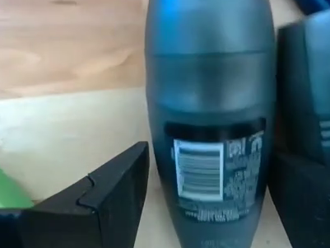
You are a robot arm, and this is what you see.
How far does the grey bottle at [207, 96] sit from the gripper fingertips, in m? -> 0.037 m
